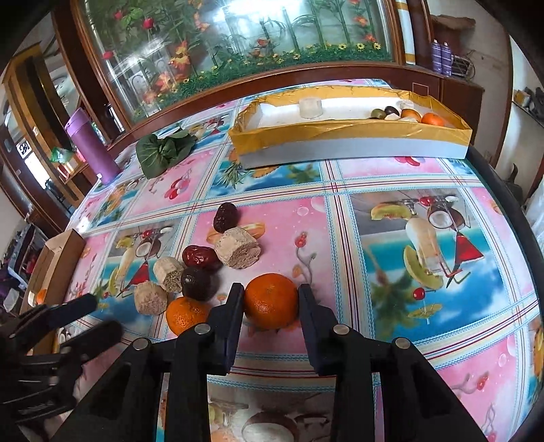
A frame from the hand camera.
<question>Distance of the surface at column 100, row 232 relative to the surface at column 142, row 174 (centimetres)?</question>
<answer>14.7 cm</answer>
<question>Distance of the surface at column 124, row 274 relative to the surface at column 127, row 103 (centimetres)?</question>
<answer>151.5 cm</answer>
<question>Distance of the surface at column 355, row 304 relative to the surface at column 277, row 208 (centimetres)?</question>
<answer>10.4 cm</answer>
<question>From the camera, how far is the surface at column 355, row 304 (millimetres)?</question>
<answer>117 mm</answer>
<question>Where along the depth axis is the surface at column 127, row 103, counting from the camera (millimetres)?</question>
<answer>997 mm</answer>
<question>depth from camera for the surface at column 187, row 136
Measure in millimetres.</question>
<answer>356 mm</answer>
